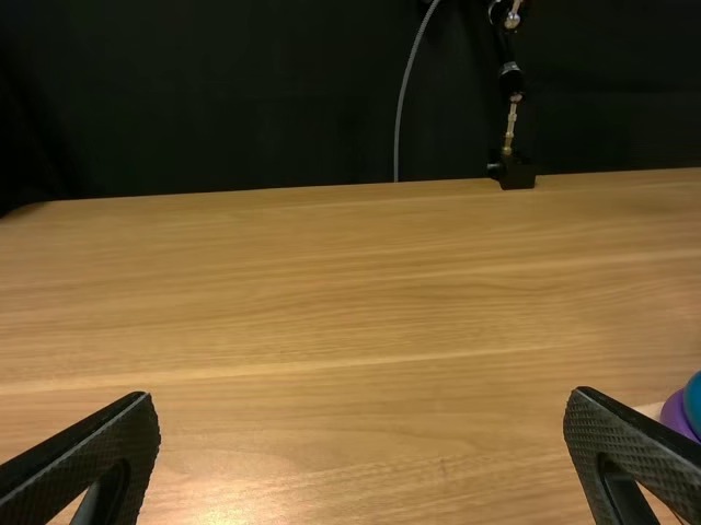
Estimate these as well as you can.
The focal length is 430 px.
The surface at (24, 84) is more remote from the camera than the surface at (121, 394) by 12.0 inches.
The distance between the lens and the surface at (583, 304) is 14.3 inches.
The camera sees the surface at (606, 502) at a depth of 2.7 inches.
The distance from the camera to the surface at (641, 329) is 13.1 inches.
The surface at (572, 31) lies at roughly 24.8 inches from the camera.
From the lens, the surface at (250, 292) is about 15.3 inches away.
